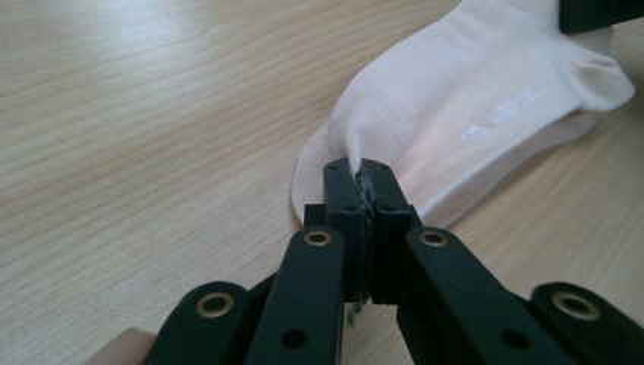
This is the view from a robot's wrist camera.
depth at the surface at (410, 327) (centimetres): 7
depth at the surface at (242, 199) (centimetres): 13
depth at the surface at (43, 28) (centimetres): 15
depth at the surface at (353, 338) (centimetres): 11
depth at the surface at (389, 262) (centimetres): 8
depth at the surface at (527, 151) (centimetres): 16
